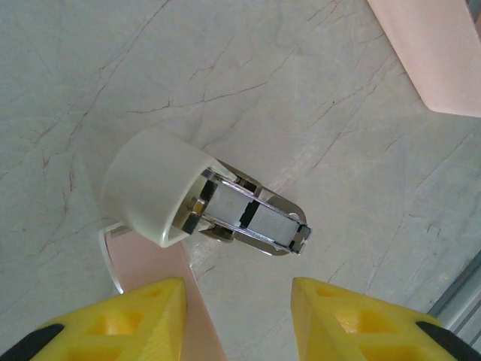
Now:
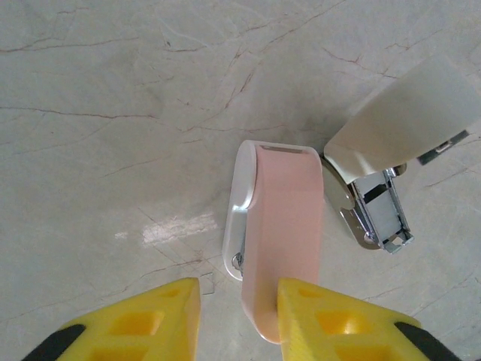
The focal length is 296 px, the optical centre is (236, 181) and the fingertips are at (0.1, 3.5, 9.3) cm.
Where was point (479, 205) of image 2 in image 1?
[373, 156]
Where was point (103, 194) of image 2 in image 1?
out of view
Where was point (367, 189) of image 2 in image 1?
[238, 214]
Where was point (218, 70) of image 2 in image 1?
[35, 185]
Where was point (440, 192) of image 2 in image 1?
[328, 166]
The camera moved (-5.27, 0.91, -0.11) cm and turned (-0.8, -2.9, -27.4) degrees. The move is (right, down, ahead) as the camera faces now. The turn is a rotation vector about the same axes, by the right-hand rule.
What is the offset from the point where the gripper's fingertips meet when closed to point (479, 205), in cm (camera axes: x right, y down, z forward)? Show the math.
Match in image 1: (373, 156)
Lens distortion: small
Without the rotation = (373, 156) rotated by (0.8, 2.9, 27.4) degrees = (388, 222)
Disparity in x = 388 - 479 = -91 px
Pixels from centre = 388 - 236 = 152 px
Depth = (focal length * move right - pixels from centre * move ahead) / disparity = (296 * (-5.27) - 152 * (-0.11)) / (-91) = (-1559.92 - (-16.72)) / (-91) = -1543.2 / (-91) = 17.0 cm
Right of the camera ≈ 14.2 cm
Down from the camera ≈ 1.4 cm
Offset = (right, down, depth) - fingertips = (14.2, 1.4, 17.0) - (0.1, 3.5, 9.3) = (14.1, -2.1, 7.7) cm
Would the fingertips close on that exact spot? no
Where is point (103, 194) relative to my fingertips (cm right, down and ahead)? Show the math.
Match in image 1: out of view, so can't triangulate
Depth ≈ 11.6 cm
Right of the camera = (x - centre x) * depth / focal length = (103 - 236) * 11.6 / 296 = -5.2 cm
Down from the camera = (y - centre y) * depth / focal length = (194 - 181) * 11.6 / 296 = 0.5 cm
Offset = (right, down, depth) - fingertips = (-5.2, 0.5, 11.6) - (0.1, 3.5, 9.3) = (-5.3, -3.0, 2.3) cm
Would the fingertips close on that exact spot? no
